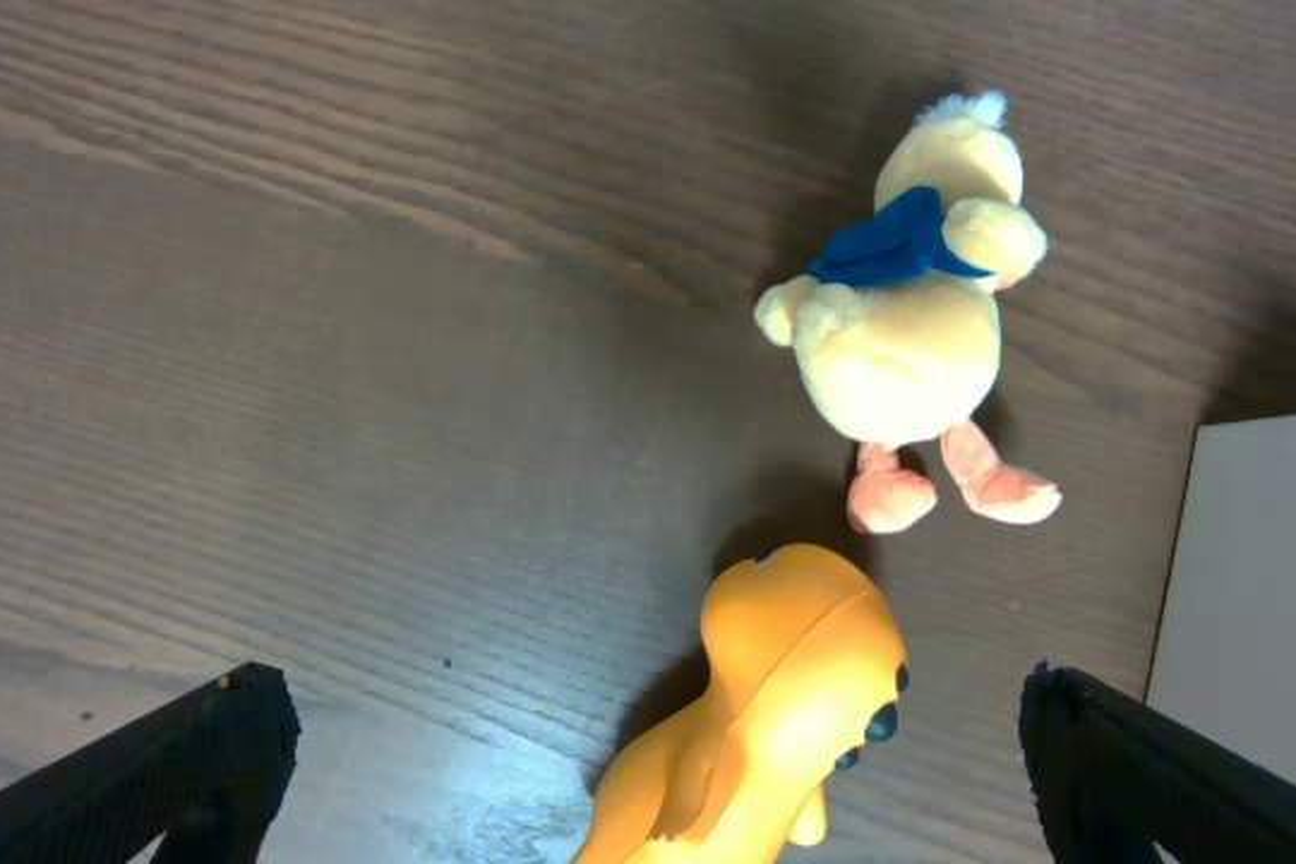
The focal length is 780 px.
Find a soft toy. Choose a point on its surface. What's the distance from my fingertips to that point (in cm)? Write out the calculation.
Where the fingertips would meet: pixel (641, 709), depth ≈ 9.5 cm
Soft toy: pixel (886, 320), depth ≈ 24.1 cm
Forward = object depth - fingertip depth = 24.1 - 9.5 = 14.6 cm
Right of the fingertips ≈ 7.4 cm
Down from the fingertips ≈ -6.9 cm
Total distance = √(forward² + right² + down²) = √(14.6² + 7.4² + (-6.9)²) = 17.8 cm
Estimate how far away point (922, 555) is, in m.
0.296
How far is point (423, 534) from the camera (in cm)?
29.6
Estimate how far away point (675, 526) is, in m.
0.296
